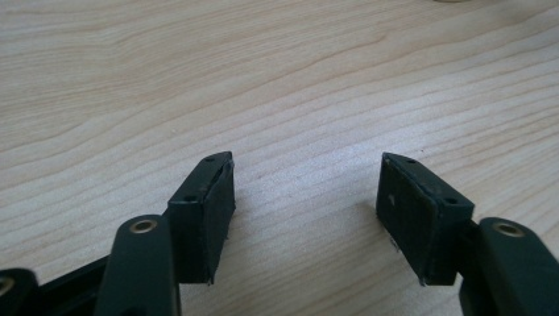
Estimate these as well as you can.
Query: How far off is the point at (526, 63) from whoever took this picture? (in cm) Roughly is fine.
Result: 15
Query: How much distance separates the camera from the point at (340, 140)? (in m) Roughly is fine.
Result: 0.12
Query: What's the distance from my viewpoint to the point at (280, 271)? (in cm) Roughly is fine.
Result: 10
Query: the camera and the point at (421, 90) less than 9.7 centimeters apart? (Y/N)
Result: N
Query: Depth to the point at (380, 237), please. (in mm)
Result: 104
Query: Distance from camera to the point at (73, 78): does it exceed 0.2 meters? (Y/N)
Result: N
